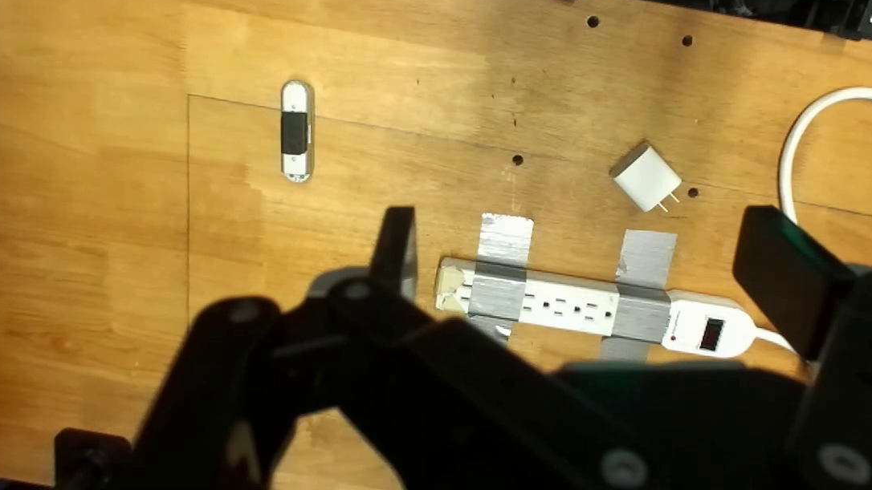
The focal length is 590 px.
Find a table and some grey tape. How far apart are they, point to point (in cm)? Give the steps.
Table: at (86, 233), depth: about 58.1 cm
Grey tape: at (645, 314), depth: about 53.1 cm
Gap across the image: about 54.2 cm
Depth gap = 58.1 - 53.1 = 5.0 cm
Total distance = sqrt(gap across the image^2 + depth gap^2) = sqrt(54.2^2 + 5.0^2) = 54.4 cm
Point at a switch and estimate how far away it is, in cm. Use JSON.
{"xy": [710, 334], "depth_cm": 53.4}
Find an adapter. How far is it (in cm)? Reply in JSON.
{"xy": [646, 178], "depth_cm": 50.5}
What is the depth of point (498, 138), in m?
0.528
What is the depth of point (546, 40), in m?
0.503
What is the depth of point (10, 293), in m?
0.604
